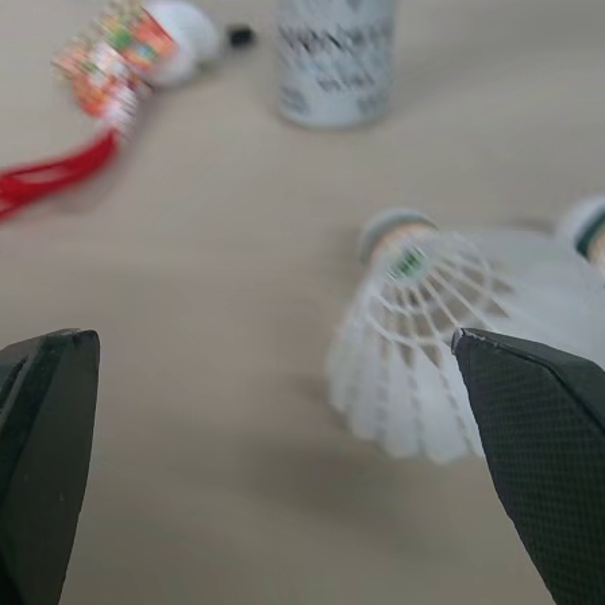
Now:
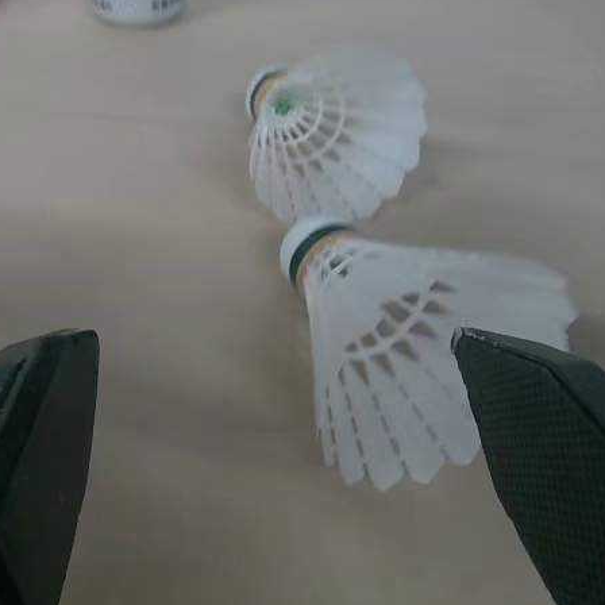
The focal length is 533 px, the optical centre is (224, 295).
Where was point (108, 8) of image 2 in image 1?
[306, 112]
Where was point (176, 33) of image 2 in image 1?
[386, 137]
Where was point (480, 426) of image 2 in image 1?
on the gripper
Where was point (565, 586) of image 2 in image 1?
on the gripper
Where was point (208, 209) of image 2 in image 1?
hidden
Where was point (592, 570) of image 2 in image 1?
on the gripper
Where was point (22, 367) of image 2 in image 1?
on the gripper
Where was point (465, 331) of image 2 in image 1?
on the gripper
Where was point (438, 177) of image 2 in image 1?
out of view
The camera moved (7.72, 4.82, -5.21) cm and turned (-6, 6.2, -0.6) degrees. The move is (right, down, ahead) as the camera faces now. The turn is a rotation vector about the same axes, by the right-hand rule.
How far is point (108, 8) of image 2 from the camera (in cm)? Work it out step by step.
In image 1: (306, 112)
Lens distortion: small
Without the rotation = (306, 112) rotated by (6, -6.2, 0.6) degrees = (252, 50)
Shift in x = 252 - 108 = 144 px
Pixels from centre = 252 - 224 = 28 px
Depth = (focal length · move right - pixels from centre · move ahead) / shift = (533 · 7.72 - 28 · (-5.21)) / 144 = (4114.76 - (-145.88)) / 144 = 4260.64 / 144 = 29.6 cm
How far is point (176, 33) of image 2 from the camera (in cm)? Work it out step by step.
In image 1: (386, 137)
Lens distortion: small
Without the rotation = (386, 137) rotated by (6, -6.2, 0.6) degrees = (331, 81)
Shift in x = 331 - 176 = 155 px
Pixels from centre = 331 - 224 = 107 px
Depth = (focal length · move right - pixels from centre · move ahead) / shift = (533 · 7.72 - 107 · (-5.21)) / 155 = (4114.76 - (-557.47)) / 155 = 4672.23 / 155 = 30.1 cm
